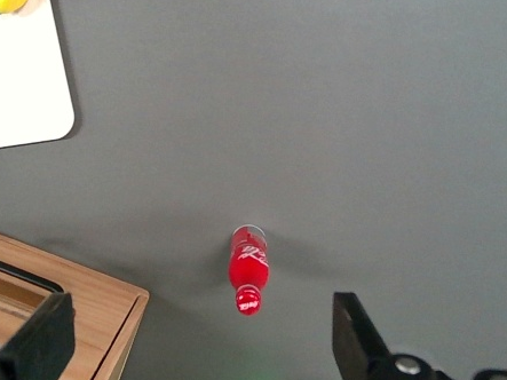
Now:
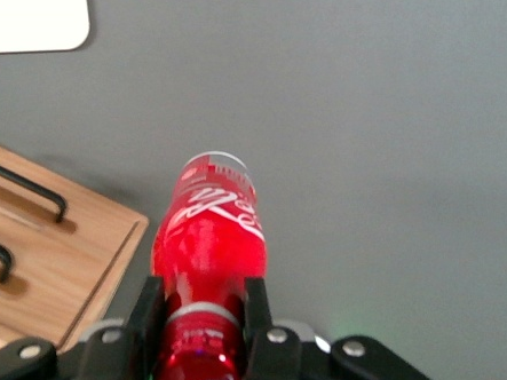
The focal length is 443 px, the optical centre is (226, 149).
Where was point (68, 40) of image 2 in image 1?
[55, 130]
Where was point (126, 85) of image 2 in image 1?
[115, 166]
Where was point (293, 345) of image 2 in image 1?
on the gripper
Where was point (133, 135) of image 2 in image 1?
[126, 213]
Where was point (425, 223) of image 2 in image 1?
[426, 272]
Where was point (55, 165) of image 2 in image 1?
[56, 248]
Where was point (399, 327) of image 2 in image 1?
out of view
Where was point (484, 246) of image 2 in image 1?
[492, 290]
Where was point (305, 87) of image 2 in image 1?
[286, 151]
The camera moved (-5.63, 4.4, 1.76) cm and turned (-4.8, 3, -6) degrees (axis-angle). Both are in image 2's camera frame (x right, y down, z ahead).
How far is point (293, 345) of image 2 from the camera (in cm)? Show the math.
Match in image 1: it moves with the camera, so can't triangulate
Depth by eye ~ 10.3 cm
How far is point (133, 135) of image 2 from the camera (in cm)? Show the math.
Match in image 1: (126, 213)
Lens distortion: small
Corrected for the turn = (126, 213) rotated by (4.8, -3, 6) degrees = (98, 164)
Disparity in x = 98 - 133 = -35 px
Pixels from centre = 98 - 226 = -128 px
Depth = (focal length * move right - pixels from centre * move ahead) / disparity = (443 * (-5.63) - (-128) * 1.76) / (-35) = (-2494.09 - (-225.28)) / (-35) = -2268.81 / (-35) = 64.8 cm
